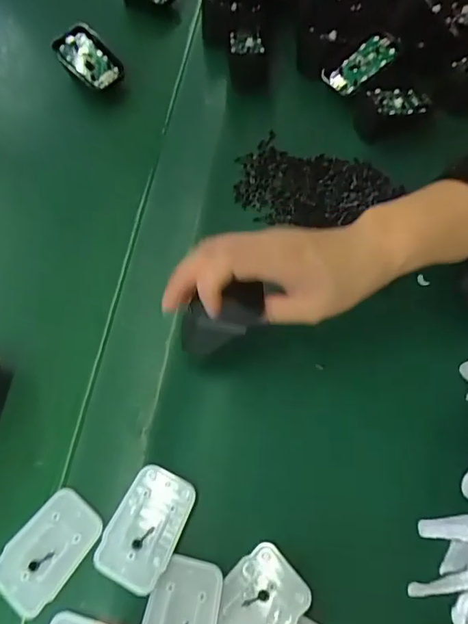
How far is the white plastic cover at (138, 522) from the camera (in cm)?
29.7
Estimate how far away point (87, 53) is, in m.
0.446
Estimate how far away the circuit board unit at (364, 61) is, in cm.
43.7
